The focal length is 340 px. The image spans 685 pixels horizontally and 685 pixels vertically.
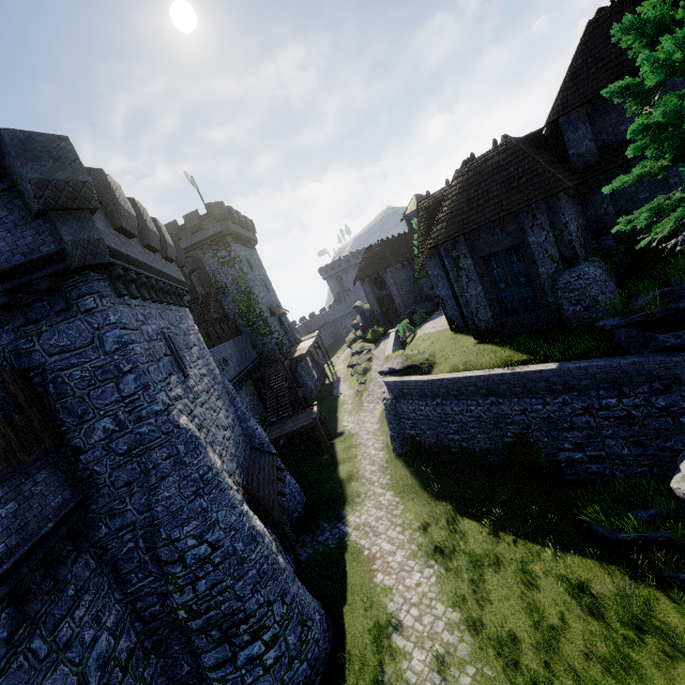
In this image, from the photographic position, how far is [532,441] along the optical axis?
45.4 ft

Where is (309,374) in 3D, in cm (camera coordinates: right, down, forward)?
(-394, 381, 4134)

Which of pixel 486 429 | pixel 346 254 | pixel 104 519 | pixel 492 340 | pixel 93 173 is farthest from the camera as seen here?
pixel 346 254

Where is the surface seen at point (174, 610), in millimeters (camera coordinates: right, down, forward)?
(-4803, 7687, 9820)

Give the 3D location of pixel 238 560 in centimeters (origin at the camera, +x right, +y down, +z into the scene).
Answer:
(-303, 633, 995)

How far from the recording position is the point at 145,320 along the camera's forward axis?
11273 millimetres

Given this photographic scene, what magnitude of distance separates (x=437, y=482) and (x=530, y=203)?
13401mm

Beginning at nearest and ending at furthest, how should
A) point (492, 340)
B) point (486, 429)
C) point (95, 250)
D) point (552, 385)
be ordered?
point (95, 250) → point (552, 385) → point (486, 429) → point (492, 340)

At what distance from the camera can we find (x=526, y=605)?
403 inches

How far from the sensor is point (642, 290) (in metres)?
13.3

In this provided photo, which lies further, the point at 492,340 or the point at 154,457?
the point at 492,340

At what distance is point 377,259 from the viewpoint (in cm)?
4159

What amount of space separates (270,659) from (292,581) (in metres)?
1.99

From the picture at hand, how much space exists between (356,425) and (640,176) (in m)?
22.1

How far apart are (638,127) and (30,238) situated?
1526 cm

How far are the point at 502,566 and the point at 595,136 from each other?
18072mm

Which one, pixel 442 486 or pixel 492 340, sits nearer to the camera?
pixel 442 486

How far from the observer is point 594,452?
12219mm

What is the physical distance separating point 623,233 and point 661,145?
8.12 metres

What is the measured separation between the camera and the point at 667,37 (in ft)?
25.0

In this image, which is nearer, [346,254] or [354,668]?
[354,668]

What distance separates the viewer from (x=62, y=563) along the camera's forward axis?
815cm

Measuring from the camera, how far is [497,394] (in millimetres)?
14922
